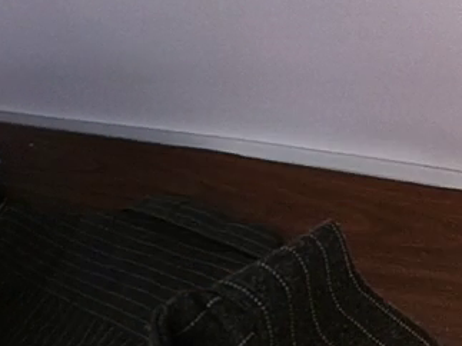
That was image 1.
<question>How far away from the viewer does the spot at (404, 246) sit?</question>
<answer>0.378 m</answer>
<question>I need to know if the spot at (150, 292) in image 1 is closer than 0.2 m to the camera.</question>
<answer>no</answer>
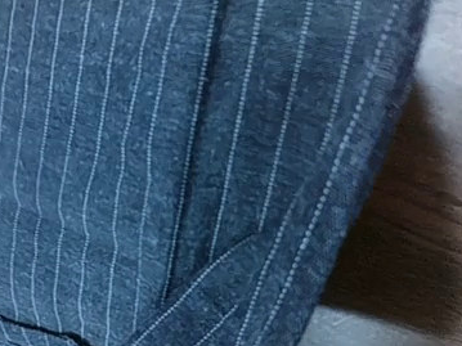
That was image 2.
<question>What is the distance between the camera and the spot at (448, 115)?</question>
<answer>0.095 m</answer>
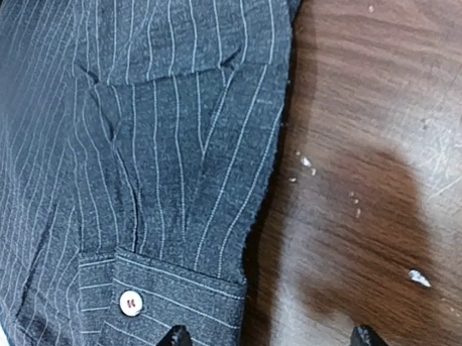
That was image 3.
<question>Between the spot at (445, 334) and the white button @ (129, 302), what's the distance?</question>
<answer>0.134 m</answer>
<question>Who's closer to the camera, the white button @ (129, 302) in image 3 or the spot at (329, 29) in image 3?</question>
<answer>the spot at (329, 29) in image 3</answer>
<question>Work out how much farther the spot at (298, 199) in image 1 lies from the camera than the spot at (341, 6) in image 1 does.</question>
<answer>0.087 m</answer>
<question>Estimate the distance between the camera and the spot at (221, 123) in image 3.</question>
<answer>0.132 m</answer>
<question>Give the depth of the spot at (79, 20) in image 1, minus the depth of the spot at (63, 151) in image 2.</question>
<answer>0.365 m</answer>
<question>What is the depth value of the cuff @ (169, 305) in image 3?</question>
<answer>0.137 m</answer>
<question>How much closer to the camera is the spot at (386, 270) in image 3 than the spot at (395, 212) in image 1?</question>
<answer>0.291 m</answer>
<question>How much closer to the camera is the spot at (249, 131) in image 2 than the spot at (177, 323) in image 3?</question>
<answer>0.020 m</answer>
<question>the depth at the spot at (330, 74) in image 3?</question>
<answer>0.124 m</answer>
